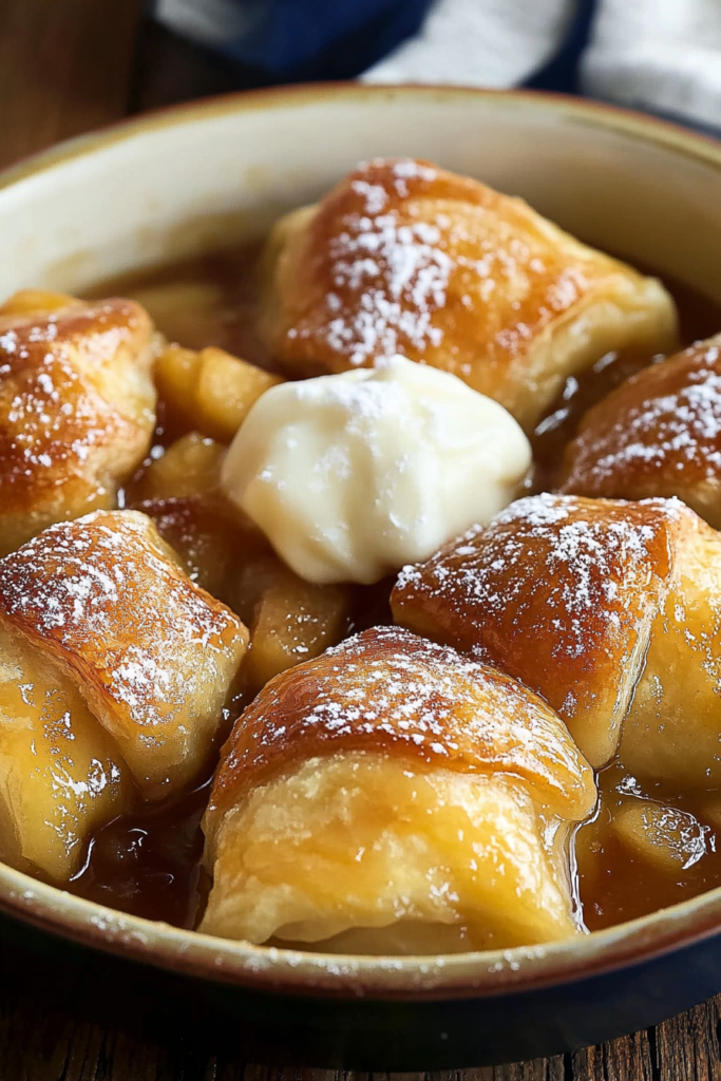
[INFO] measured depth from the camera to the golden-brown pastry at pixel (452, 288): 37 cm
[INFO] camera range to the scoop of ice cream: 33 cm
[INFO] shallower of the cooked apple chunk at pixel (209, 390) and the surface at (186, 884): the surface at (186, 884)
